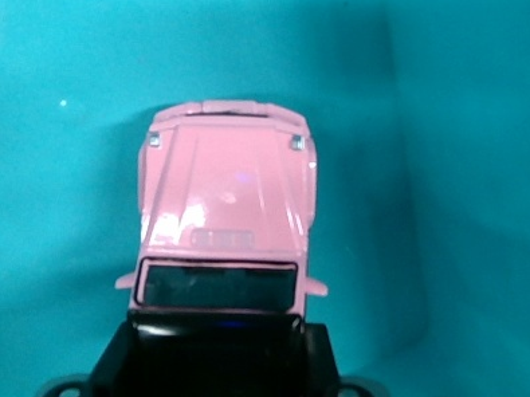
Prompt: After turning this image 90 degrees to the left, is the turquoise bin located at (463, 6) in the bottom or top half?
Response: Top

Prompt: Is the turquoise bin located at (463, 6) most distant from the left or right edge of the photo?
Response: Left

